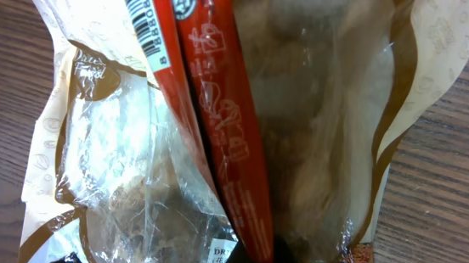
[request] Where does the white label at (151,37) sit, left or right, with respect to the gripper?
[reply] left
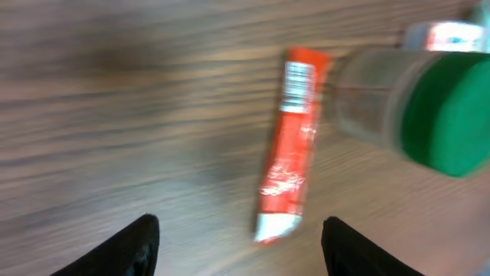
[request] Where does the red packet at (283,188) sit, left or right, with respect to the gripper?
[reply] right
